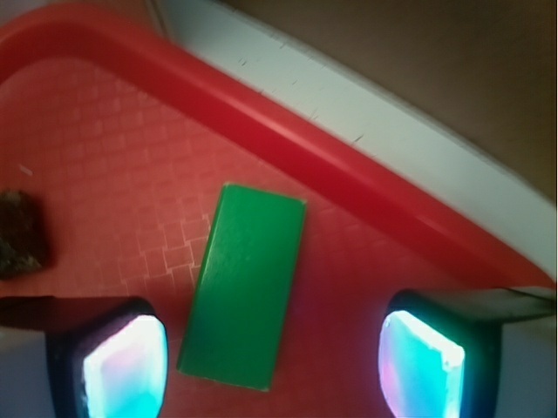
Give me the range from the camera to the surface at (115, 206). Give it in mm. 111 millimeters
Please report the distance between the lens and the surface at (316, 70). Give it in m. 0.128 meters
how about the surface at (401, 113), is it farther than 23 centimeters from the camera no
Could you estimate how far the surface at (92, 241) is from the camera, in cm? 10.8 centimeters
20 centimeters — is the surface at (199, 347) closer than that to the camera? yes
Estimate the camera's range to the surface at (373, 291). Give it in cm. 10.9 centimeters
